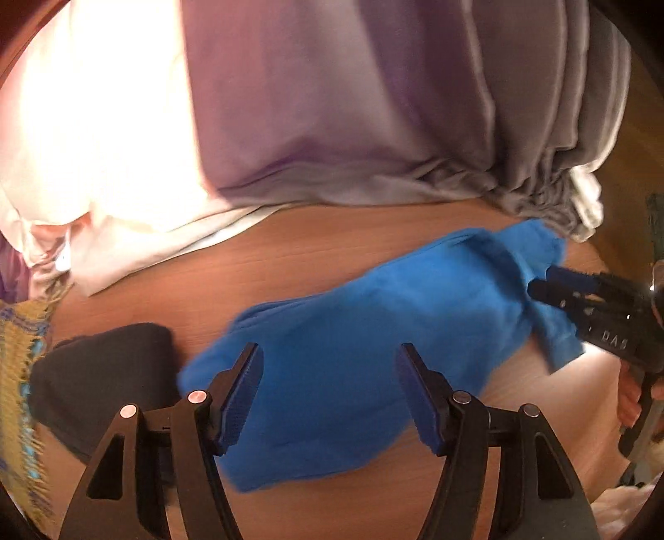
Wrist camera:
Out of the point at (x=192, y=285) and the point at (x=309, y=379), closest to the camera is the point at (x=309, y=379).
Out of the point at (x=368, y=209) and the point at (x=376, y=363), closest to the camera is the point at (x=376, y=363).
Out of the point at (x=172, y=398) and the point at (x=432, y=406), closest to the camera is the point at (x=432, y=406).
